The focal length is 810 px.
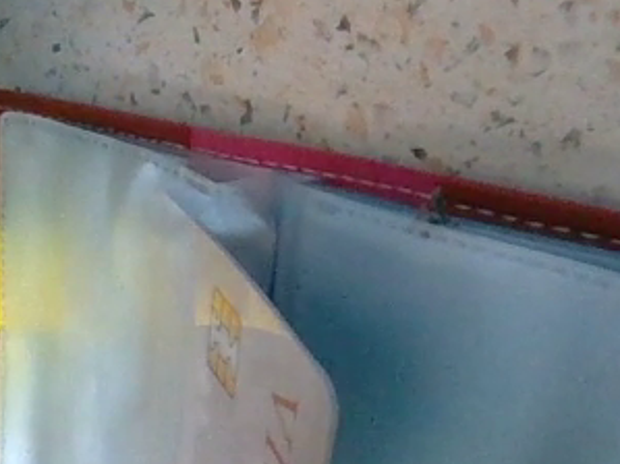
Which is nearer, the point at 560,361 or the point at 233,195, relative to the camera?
the point at 560,361

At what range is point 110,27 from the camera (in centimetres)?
13.8

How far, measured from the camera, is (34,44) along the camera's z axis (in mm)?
152

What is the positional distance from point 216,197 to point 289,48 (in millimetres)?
23

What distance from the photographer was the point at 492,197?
0.320 ft

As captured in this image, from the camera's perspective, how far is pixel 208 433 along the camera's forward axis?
0.347 feet

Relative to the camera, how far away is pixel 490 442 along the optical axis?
93 millimetres

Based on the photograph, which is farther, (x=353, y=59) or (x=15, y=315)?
(x=15, y=315)

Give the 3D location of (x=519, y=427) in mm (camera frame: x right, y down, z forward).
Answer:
(24, 22, 91)

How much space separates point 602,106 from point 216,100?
0.058 meters

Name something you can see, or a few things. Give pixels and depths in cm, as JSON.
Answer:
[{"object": "credit card", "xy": [243, 425], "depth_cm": 9.7}]

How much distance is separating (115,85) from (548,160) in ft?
0.251

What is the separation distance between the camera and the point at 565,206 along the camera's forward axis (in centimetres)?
9.2

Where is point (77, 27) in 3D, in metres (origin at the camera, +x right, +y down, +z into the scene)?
(-0.041, -0.035, 0.144)

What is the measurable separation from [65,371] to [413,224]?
2.89 inches

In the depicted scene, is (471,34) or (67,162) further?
(67,162)

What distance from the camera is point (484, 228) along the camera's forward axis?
96mm

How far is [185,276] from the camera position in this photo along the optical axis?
114mm
